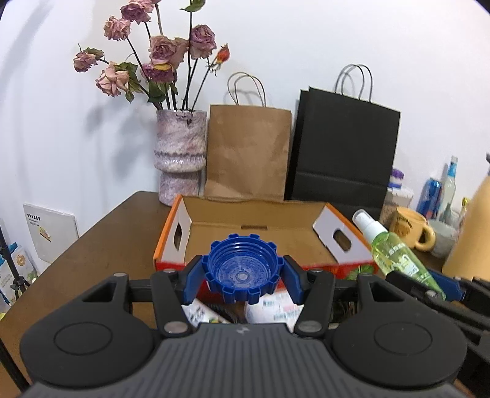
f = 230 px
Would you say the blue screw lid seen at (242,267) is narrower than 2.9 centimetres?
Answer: Nope
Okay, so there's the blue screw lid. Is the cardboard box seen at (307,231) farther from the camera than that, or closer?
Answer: farther
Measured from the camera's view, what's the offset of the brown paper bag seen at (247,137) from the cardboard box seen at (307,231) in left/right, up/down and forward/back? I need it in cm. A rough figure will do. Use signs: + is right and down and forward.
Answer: [-14, -22, 3]
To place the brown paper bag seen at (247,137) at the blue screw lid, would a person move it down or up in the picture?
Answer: down
